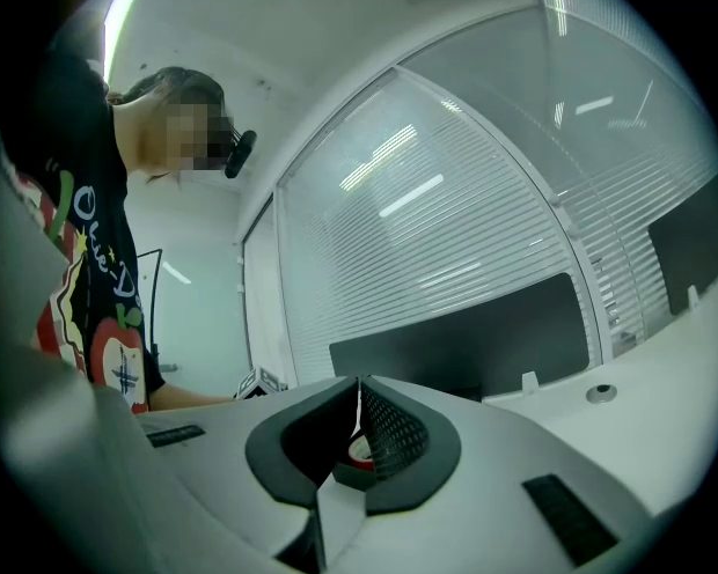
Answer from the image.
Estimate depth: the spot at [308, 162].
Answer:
About 100.7 cm
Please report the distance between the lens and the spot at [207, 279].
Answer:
About 139.9 cm
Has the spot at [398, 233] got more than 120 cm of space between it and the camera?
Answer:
No
